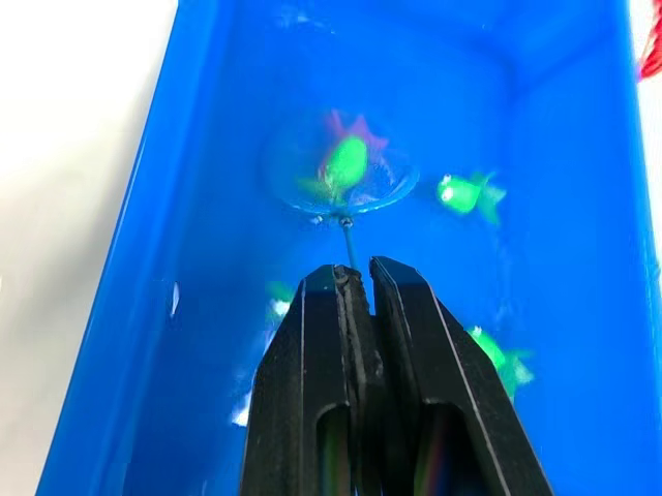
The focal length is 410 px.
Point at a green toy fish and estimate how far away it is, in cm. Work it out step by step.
Position in the image: (343, 167)
Endpoints: (326, 157), (354, 186)
Span in pixels = √((354 - 326)² + (186 - 157)²) = 40 px
Physical span ≈ 1.8 cm
Distance from the camera = focal length · physical span / span in pixels = 410 · 1.8 / 40 = 18.4 cm
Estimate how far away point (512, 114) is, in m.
0.231
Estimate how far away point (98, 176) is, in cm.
16.8
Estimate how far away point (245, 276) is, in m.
0.160
